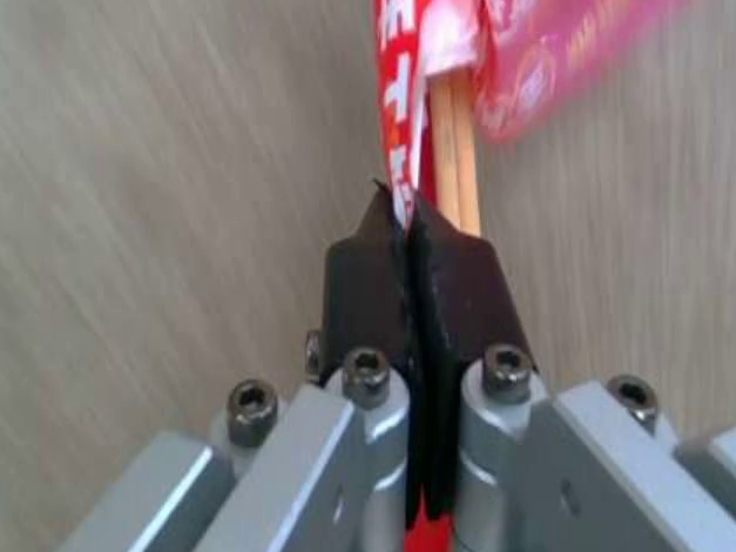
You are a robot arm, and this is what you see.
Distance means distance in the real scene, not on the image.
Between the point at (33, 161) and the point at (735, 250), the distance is 285 millimeters.
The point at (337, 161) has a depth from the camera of 233 millimeters.
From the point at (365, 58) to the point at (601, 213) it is 111 millimeters.
